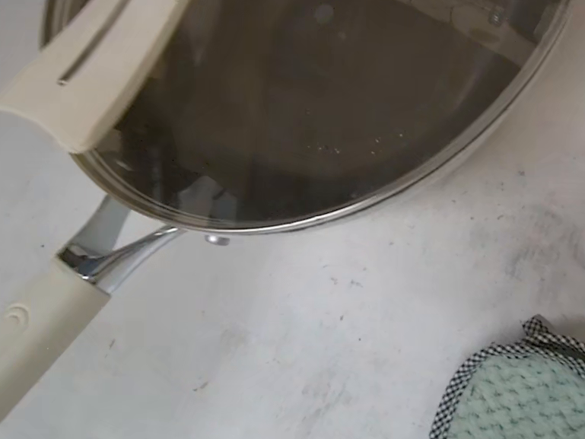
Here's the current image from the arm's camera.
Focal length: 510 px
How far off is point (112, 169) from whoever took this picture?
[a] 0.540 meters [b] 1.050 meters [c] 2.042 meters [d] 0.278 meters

d

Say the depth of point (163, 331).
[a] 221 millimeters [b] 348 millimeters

b

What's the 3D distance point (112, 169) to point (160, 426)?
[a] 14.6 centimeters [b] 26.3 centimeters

a

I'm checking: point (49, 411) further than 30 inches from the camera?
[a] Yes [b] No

b

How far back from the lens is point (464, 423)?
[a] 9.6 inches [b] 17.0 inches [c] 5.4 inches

a

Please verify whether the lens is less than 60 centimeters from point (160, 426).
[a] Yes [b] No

a

